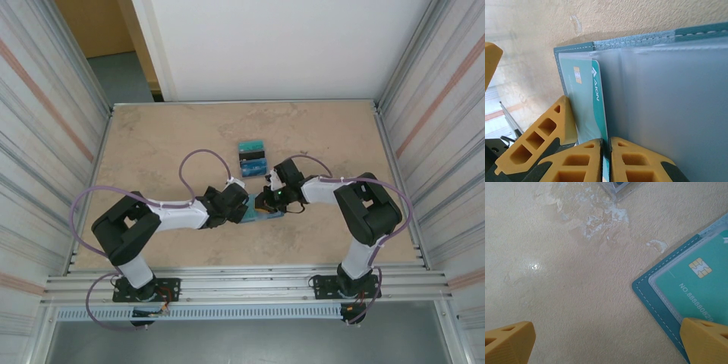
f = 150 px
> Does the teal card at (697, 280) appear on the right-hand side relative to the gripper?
Yep
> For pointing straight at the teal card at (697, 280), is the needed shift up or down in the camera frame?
Up
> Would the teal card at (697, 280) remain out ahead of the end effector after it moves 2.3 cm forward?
Nope
